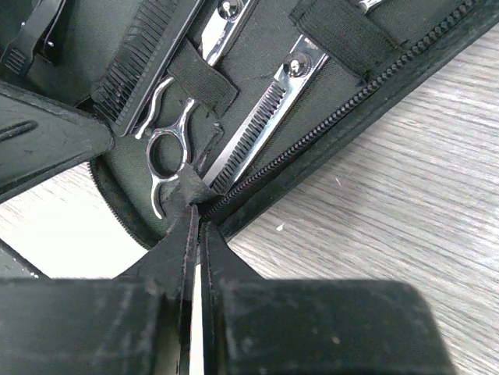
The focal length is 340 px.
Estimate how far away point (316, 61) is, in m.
0.122
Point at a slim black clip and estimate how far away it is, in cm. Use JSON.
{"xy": [36, 31], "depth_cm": 17.6}
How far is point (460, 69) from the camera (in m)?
0.107
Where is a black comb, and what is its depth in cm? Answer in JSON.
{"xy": [121, 93], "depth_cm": 16.5}
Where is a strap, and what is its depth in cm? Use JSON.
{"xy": [203, 82], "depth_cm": 14.2}
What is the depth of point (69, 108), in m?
0.155
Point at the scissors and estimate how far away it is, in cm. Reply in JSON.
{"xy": [226, 21], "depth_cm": 13.2}
